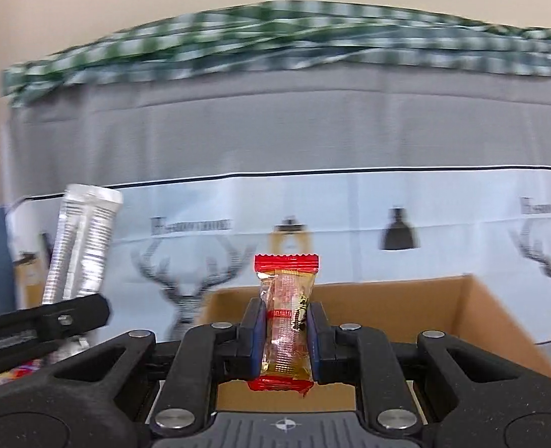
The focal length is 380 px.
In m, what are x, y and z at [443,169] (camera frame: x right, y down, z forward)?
(0.269, -0.087, 0.559)

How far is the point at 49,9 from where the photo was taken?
25.48 inches

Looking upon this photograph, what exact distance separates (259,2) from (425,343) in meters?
0.753

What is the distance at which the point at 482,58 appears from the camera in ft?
1.788

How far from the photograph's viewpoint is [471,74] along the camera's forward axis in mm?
559

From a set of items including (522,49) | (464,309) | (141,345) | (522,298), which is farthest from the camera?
(522,49)

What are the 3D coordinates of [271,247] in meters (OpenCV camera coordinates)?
(-0.006, 0.035, 0.568)

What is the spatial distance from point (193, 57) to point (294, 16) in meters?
0.251

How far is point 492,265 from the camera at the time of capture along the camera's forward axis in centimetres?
53.0

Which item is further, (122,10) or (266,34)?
(122,10)

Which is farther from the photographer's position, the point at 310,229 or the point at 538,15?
the point at 538,15

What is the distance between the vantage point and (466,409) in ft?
0.179

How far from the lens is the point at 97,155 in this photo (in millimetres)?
563

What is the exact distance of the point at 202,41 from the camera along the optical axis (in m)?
0.528

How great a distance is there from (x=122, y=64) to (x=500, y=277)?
693 mm

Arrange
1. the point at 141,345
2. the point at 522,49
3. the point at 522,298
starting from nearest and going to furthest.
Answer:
the point at 141,345 < the point at 522,298 < the point at 522,49

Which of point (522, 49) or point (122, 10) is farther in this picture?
point (122, 10)

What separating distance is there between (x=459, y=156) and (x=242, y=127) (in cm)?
35.4

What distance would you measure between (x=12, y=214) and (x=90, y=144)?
175mm

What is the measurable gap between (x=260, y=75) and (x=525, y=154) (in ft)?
1.564

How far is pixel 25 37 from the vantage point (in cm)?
66.4

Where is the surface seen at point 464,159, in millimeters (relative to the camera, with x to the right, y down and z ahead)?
(310, -106, 559)

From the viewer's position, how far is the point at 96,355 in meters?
0.079
